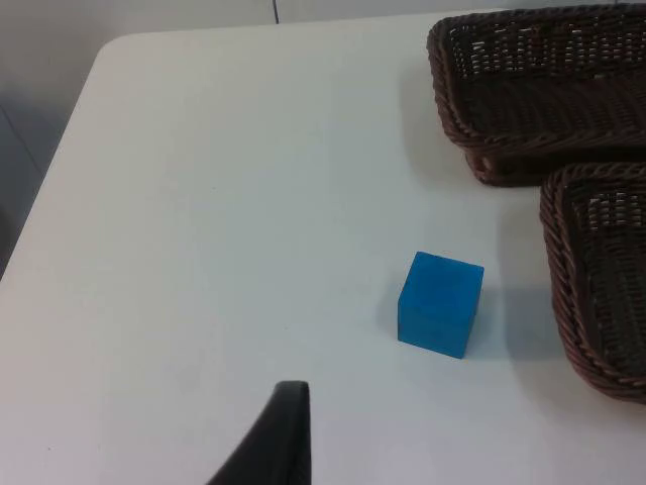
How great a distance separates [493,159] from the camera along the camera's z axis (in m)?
0.504

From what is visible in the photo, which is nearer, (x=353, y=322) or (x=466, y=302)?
(x=466, y=302)

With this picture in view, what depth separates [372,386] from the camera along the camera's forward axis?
0.431 m

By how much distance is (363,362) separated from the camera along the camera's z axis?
444mm

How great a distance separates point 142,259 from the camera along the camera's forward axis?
0.520 metres

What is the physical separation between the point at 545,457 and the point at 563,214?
165 millimetres

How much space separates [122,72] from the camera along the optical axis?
701 millimetres

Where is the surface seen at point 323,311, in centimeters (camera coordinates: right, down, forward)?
(-0.3, 4.4, 47.3)

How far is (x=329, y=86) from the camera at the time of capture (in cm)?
65.7

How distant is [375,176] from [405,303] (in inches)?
7.15

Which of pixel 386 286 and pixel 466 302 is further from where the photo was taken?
pixel 386 286

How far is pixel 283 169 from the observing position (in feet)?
1.902

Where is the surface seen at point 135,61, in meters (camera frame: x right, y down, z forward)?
(-0.219, -0.220, 0.714)

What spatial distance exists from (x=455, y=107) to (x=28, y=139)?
636mm

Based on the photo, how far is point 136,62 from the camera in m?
0.712

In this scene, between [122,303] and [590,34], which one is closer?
[122,303]

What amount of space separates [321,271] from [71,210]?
24.2 centimetres

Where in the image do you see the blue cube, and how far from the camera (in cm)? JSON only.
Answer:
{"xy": [441, 303], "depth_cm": 41.3}
